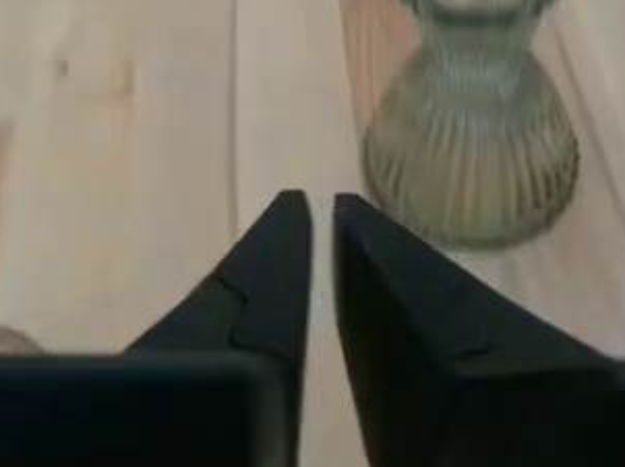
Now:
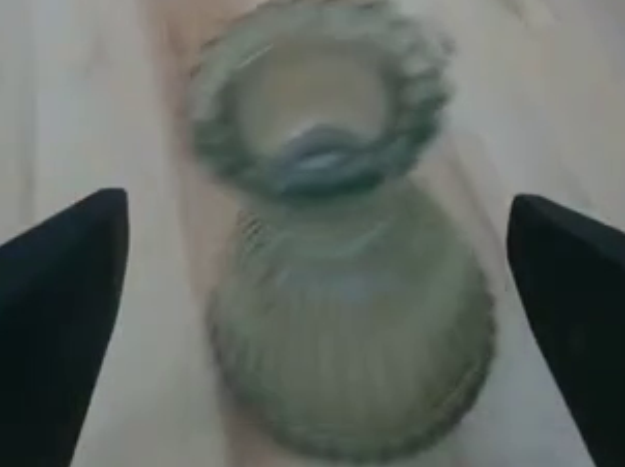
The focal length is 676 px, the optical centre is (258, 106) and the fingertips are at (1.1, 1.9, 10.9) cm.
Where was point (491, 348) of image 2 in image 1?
[571, 190]
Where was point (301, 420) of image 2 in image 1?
[425, 214]
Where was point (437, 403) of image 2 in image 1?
[524, 215]
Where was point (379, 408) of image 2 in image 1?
[483, 210]
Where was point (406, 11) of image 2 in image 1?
out of view
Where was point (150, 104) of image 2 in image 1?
out of view
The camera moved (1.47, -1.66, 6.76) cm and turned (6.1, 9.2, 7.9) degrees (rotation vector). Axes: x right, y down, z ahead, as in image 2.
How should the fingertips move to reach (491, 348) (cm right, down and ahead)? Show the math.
Same point in image 1: (571, 190)
Lens distortion: small
Corrected for the turn = (571, 190) rotated by (-6.1, -9.2, -7.9) degrees = (464, 222)
Shift in y = 222 - 348 = -126 px
Pixels from centre = 222 - 106 = 116 px
Depth = (focal length * move down - pixels from centre * move ahead) / shift = (676 * (-1.66) - 116 * 6.76) / (-126) = (-1122.16 - 784.16) / (-126) = -1906.32 / (-126) = 15.1 cm
Right of the camera = (x - centre x) * depth / focal length = (491 - 258) * 15.1 / 676 = 5.2 cm
Down from the camera = (y - centre y) * depth / focal length = (348 - 106) * 15.1 / 676 = 5.4 cm
From the fingertips = (right, down, depth) - fingertips = (5.2, 5.4, 15.1) - (1.1, 1.9, 10.9) = (4.1, 3.5, 4.2) cm
Between the fingers? no
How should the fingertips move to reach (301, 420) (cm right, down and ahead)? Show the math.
Same point in image 1: (425, 214)
Lens distortion: small
Corrected for the turn = (425, 214) rotated by (-6.1, -9.2, -7.9) degrees = (334, 269)
Shift in y = 269 - 420 = -151 px
Pixels from centre = 269 - 106 = 163 px
Depth = (focal length * move down - pixels from centre * move ahead) / shift = (676 * (-1.66) - 163 * 6.76) / (-151) = (-1122.16 - 1101.88) / (-151) = -2224.04 / (-151) = 14.7 cm
Right of the camera = (x - centre x) * depth / focal length = (301 - 258) * 14.7 / 676 = 0.9 cm
Down from the camera = (y - centre y) * depth / focal length = (420 - 106) * 14.7 / 676 = 6.8 cm
From the fingertips = (right, down, depth) - fingertips = (0.9, 6.8, 14.7) - (1.1, 1.9, 10.9) = (-0.2, 4.9, 3.8) cm
Between the fingers? no
